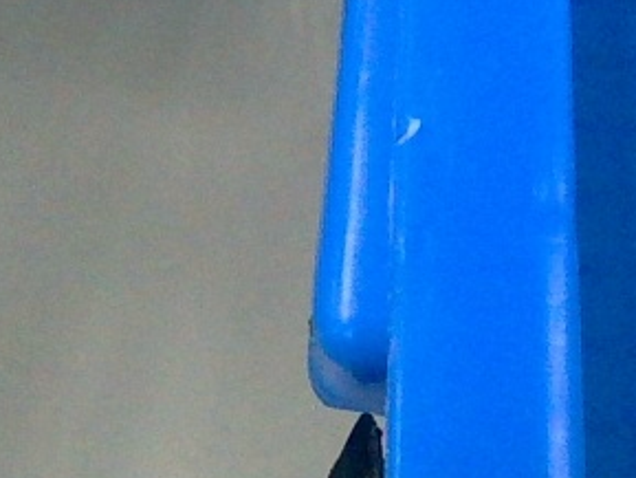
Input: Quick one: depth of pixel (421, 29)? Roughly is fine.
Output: approximately 7 centimeters
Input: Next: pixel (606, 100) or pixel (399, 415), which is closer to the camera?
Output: pixel (399, 415)
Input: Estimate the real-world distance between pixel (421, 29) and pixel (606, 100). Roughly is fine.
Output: approximately 21 centimeters
